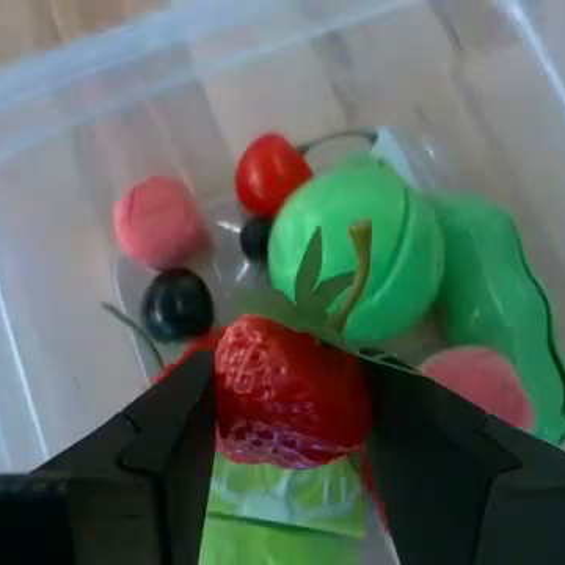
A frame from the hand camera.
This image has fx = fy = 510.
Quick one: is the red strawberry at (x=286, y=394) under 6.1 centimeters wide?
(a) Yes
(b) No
a

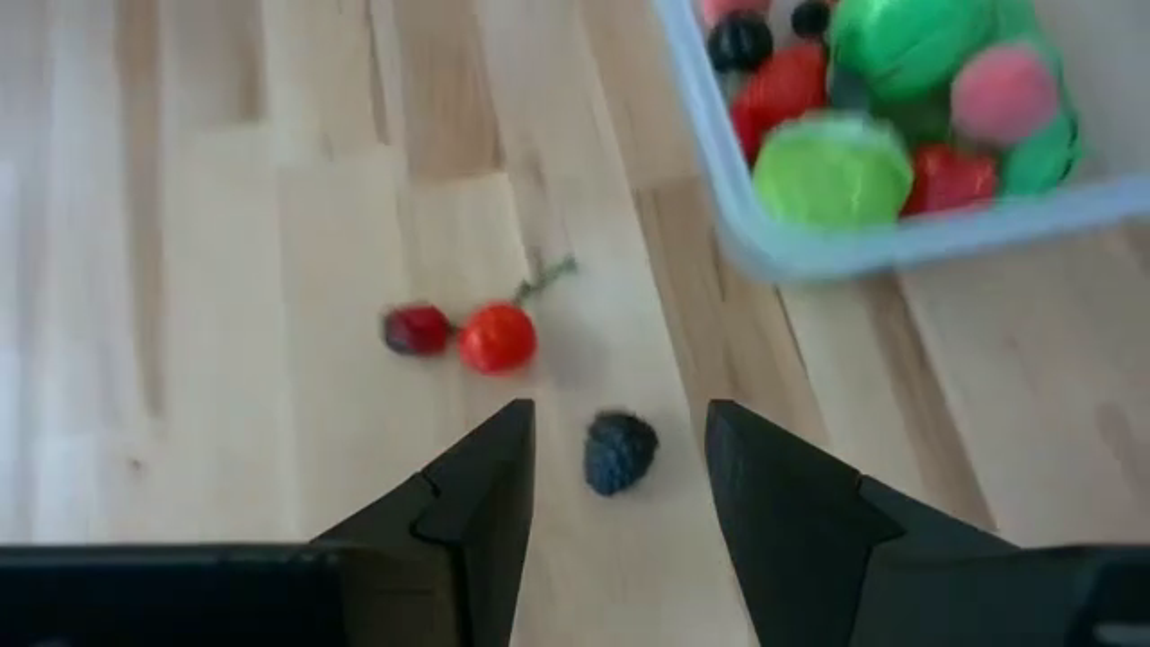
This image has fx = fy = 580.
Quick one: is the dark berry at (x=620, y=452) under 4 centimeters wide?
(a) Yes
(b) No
a

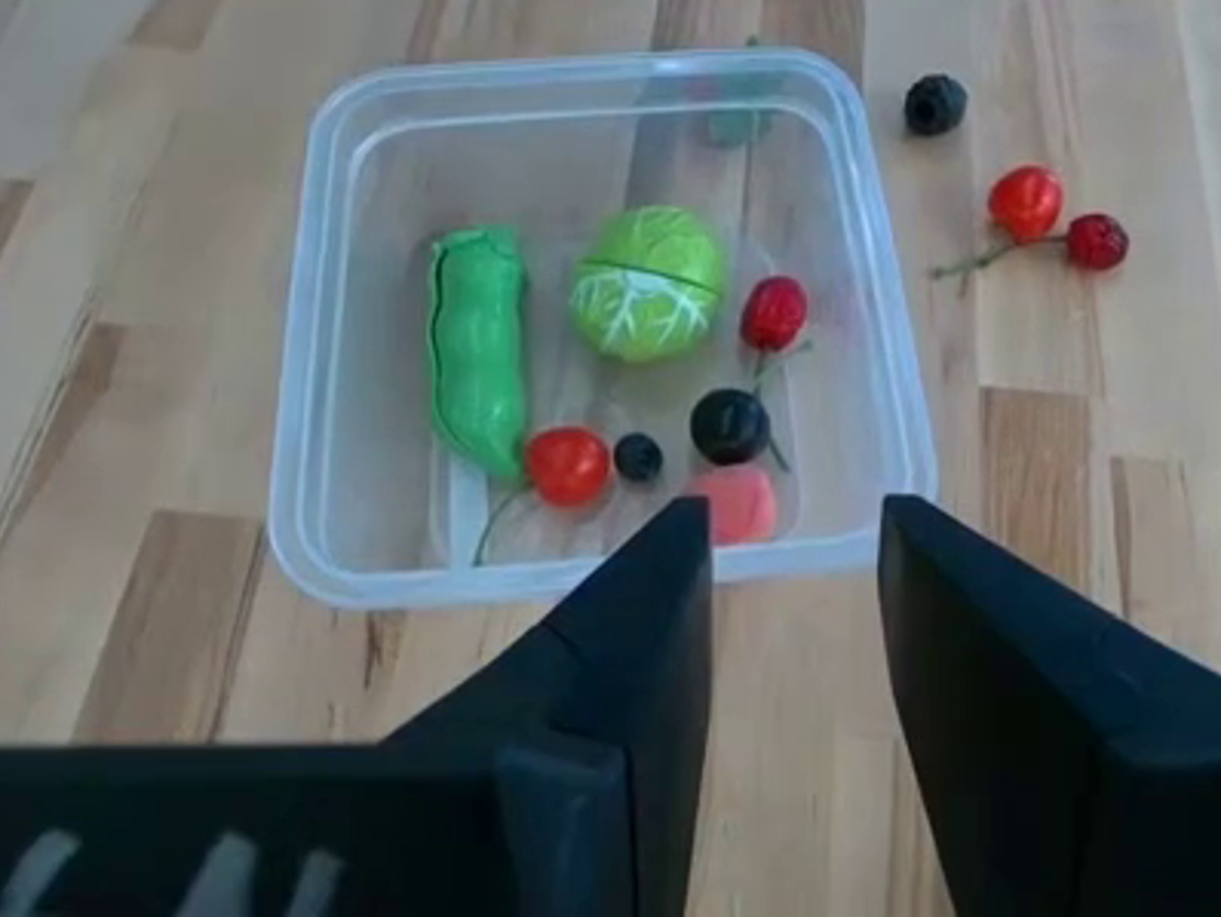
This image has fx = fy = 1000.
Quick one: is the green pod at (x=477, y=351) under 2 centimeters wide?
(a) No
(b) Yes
a

